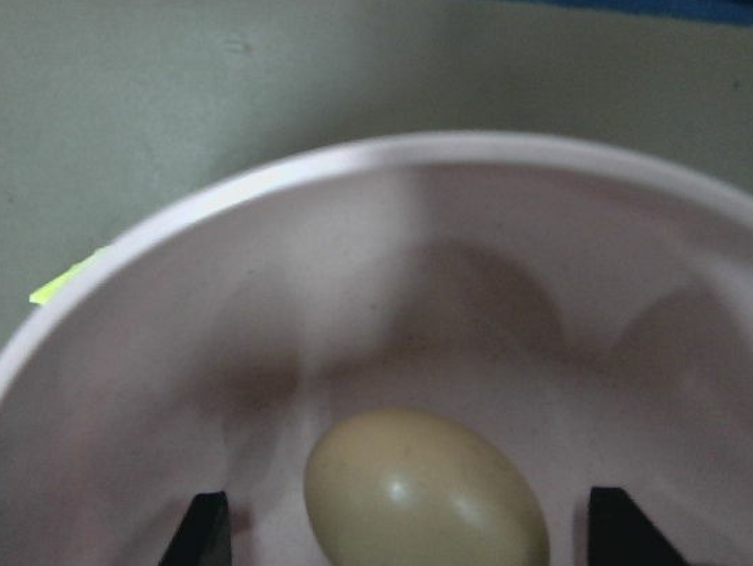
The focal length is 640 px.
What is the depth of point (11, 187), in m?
0.15
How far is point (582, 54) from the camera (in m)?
0.14
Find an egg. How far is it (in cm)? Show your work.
Position in the image: (427, 519)
Edges: (307, 510), (541, 510)
Apparent size = 541 − 307 = 234 px
Physical size ≈ 5.1 cm
Depth = focal length × physical size ÷ apparent size = 640 × 5.1 ÷ 234 = 13.9 cm
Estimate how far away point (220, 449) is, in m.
0.15
